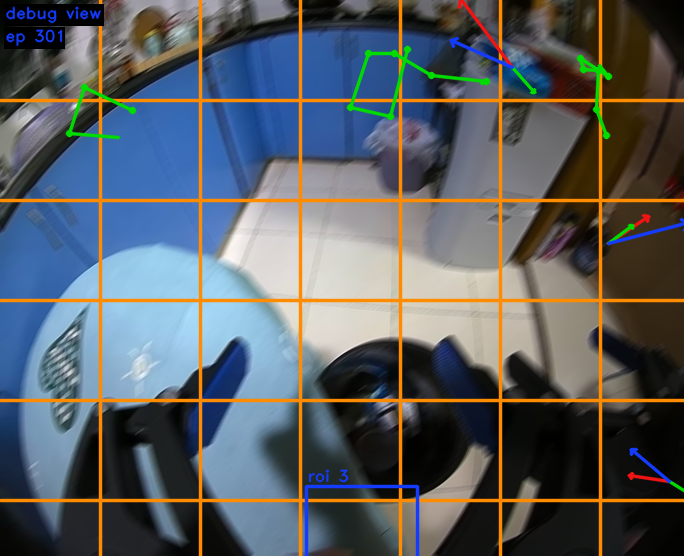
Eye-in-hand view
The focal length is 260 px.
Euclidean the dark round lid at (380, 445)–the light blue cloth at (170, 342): 39.6cm
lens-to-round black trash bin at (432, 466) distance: 29.6cm
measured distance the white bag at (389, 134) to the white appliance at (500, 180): 56.9cm
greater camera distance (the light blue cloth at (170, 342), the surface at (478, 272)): the surface at (478, 272)
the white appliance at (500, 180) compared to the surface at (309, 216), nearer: the white appliance at (500, 180)
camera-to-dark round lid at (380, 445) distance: 40.5cm
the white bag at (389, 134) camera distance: 100.6cm
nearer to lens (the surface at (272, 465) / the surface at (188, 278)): the surface at (272, 465)
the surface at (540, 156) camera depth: 50.9cm
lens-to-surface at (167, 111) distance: 54.2cm
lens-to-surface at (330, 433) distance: 16.1cm
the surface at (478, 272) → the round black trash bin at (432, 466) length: 82.7cm
